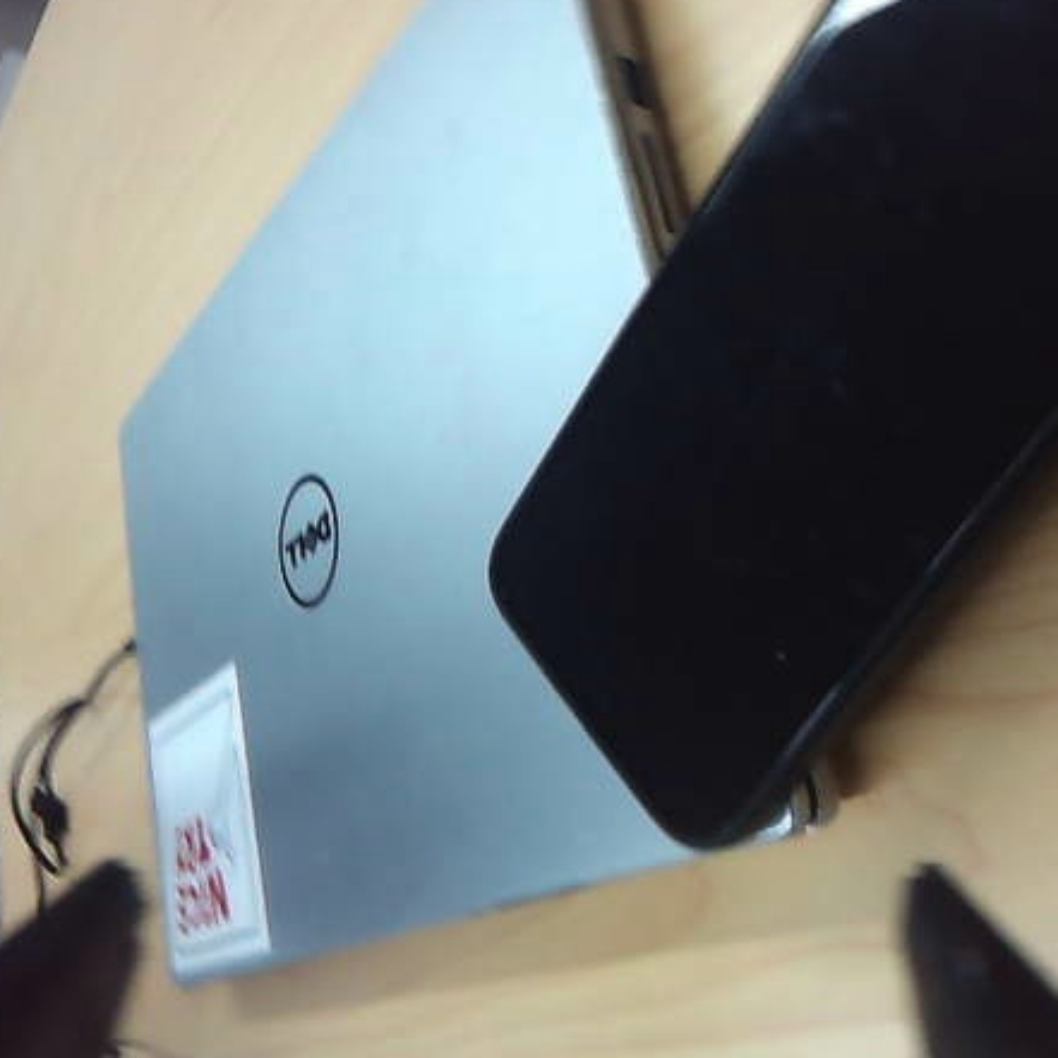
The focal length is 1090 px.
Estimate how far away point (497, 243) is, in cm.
26.3
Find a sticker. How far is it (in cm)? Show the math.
Location: (209, 840)
Endpoints: (188, 694), (221, 966)
Size in pixels = √((221 - 188)² + (966 - 694)²) = 274 px
Real size ≈ 9.2 cm
Distance from the camera = focal length × real size / size in pixels = 1090 × 9.2 / 274 = 36.6 cm
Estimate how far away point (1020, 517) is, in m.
0.178
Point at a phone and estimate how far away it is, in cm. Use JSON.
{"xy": [1030, 121], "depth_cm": 16.4}
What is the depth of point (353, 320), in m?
0.316
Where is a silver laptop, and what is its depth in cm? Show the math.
Location: (373, 771)
Endpoints: (395, 46), (408, 926)
Size in pixels = √((408 - 395)² + (926 - 46)²) = 880 px
Real size ≈ 23.6 cm
Distance from the camera = focal length × real size / size in pixels = 1090 × 23.6 / 880 = 29.2 cm
